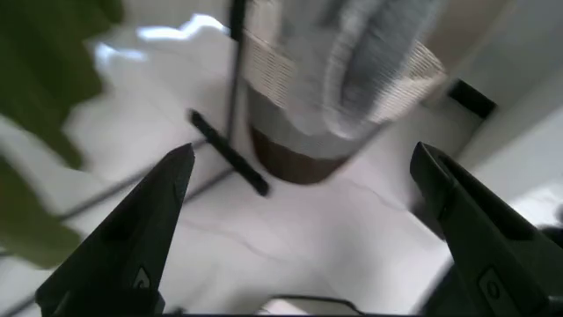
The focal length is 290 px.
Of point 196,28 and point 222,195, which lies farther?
point 196,28

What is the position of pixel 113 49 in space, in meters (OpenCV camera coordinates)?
(-0.644, -0.428, 1.089)

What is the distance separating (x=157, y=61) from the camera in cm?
114.3

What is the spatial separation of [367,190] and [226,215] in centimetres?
49.7

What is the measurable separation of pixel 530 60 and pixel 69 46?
1590mm

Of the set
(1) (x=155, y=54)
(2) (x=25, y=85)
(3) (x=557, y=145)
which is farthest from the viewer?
(1) (x=155, y=54)

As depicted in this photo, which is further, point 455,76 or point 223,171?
point 455,76

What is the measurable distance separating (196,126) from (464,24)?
1085 mm

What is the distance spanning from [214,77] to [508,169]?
1.03 m

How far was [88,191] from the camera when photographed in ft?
2.60

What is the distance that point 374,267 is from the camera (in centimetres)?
85.0

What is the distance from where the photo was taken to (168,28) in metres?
1.22

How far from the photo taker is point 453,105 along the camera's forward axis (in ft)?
4.66

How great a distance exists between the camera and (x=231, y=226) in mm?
828

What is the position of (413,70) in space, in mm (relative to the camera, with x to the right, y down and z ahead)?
(365, -244, 769)

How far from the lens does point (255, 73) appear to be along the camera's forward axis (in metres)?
0.67

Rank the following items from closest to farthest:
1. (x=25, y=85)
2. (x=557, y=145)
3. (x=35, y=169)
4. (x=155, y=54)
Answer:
(x=25, y=85) < (x=557, y=145) < (x=35, y=169) < (x=155, y=54)

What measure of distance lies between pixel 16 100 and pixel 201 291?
22.80 inches

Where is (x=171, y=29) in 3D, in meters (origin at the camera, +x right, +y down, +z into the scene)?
(-0.471, -0.573, 1.235)

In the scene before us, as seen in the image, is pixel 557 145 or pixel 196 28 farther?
pixel 196 28

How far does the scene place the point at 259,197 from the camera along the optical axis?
89.8cm

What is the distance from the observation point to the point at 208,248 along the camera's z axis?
779 millimetres

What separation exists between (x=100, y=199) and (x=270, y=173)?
495 mm
